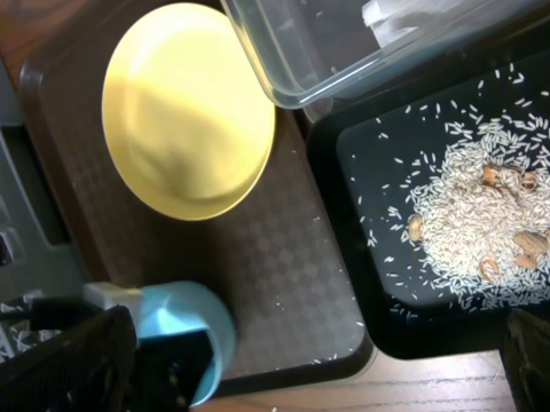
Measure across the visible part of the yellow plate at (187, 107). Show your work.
True span ≈ 18.4 cm
Edge pixels: (135, 23), (231, 207)
Span in the image = √((231 - 135)² + (207 - 23)²) = 208 px
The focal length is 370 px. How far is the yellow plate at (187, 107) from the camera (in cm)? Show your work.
Distance = focal length × true span / span in the image = 370 × 18.4 / 208 = 32.7 cm
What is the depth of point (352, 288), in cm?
31.0
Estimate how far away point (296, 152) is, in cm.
31.2
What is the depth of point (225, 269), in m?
0.359
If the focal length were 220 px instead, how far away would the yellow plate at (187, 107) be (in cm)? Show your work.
Distance = focal length × true span / span in the image = 220 × 18.4 / 208 = 19.5 cm
